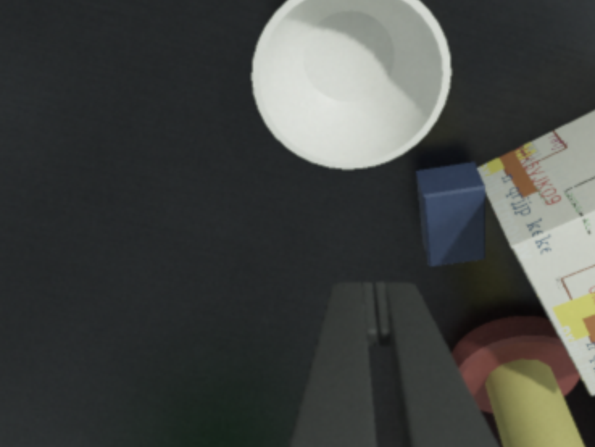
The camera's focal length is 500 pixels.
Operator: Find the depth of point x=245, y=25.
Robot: 23 cm.
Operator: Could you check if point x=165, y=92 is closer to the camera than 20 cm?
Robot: No.
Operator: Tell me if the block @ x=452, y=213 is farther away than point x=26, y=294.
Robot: No.
